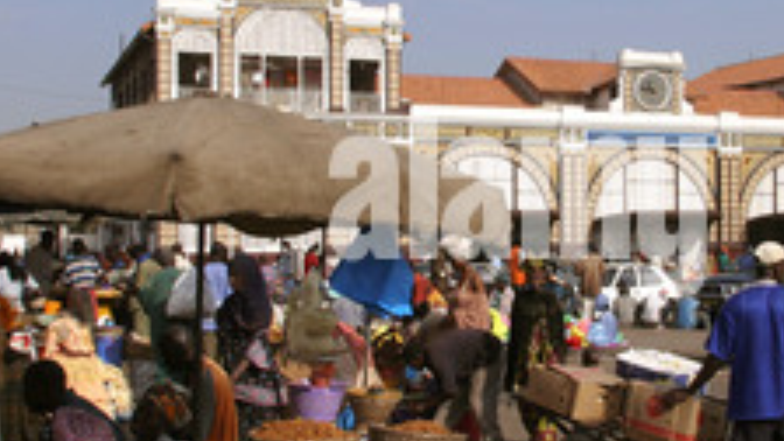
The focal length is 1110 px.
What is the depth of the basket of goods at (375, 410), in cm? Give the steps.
Opposite edges: (349, 398), (402, 398)
Physical span: about 39.3 cm
Apparent span = 402 - 349 = 53 px
Distance = focal length * physical span / apparent span = 1110 * 39.3 / 53 = 823.1 cm
